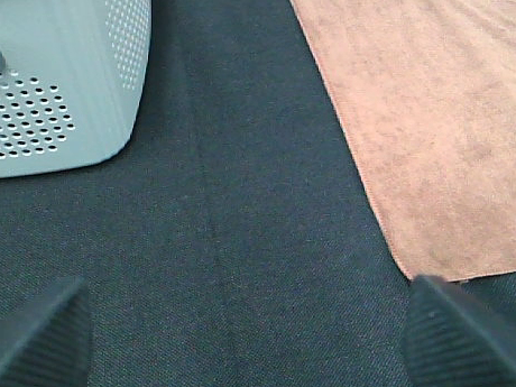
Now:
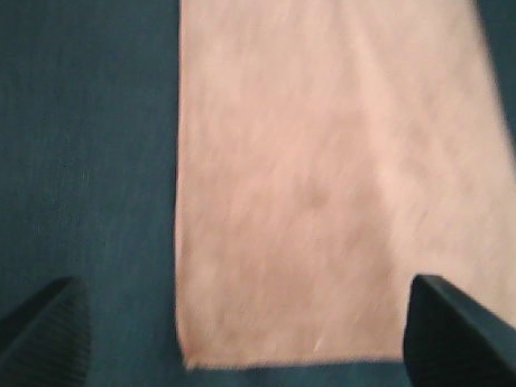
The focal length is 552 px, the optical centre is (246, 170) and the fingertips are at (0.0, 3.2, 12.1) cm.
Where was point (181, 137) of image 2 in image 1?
[351, 148]
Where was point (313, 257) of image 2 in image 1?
[496, 194]
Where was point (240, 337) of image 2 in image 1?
[454, 263]
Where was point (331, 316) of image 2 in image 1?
out of view
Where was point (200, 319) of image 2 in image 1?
[413, 257]
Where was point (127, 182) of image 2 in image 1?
[325, 186]
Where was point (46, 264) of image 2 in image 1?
[292, 248]
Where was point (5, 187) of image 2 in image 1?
[249, 211]
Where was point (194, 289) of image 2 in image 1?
[400, 239]
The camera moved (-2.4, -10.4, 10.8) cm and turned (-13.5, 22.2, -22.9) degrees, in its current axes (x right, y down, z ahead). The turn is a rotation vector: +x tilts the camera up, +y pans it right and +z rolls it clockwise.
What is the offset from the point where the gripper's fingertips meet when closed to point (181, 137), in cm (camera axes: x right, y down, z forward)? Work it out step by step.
In image 1: (351, 148)
Lens distortion: small
Without the rotation = (351, 148) rotated by (13.5, -22.2, 22.9) degrees = (166, 17)
Shift in y = 17 - 137 = -120 px
Pixels from centre = 17 - 170 = -153 px
Depth = (focal length · move down - pixels from centre · move ahead) / shift = (552 · (-10.4) - (-153) · 10.8) / (-120) = (-5740.8 - (-1652.4)) / (-120) = -4088.4 / (-120) = 34.1 cm
Right of the camera = (x - centre x) · depth / focal length = (181 - 246) · 34.1 / 552 = -4.0 cm
Down from the camera = (y - centre y) · depth / focal length = (137 - 170) · 34.1 / 552 = -2.0 cm
From the fingertips = (right, down, depth) - fingertips = (-4.0, -2.0, 34.1) - (0.0, 3.2, 12.1) = (-4.0, -5.2, 22.0) cm
Between the fingers? no
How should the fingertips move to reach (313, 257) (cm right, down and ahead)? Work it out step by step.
In image 1: (496, 194)
Lens distortion: small
Without the rotation = (496, 194) rotated by (13.5, -22.2, 22.9) degrees = (270, 116)
Shift in y = 116 - 257 = -141 px
Pixels from centre = 116 - 170 = -54 px
Depth = (focal length · move down - pixels from centre · move ahead) / shift = (552 · (-10.4) - (-54) · 10.8) / (-141) = (-5740.8 - (-583.2)) / (-141) = -5157.6 / (-141) = 36.6 cm
Right of the camera = (x - centre x) · depth / focal length = (313 - 246) · 36.6 / 552 = 4.4 cm
Down from the camera = (y - centre y) · depth / focal length = (257 - 170) · 36.6 / 552 = 5.8 cm
From the fingertips = (right, down, depth) - fingertips = (4.4, 5.8, 36.6) - (0.0, 3.2, 12.1) = (4.4, 2.6, 24.5) cm
Between the fingers? no
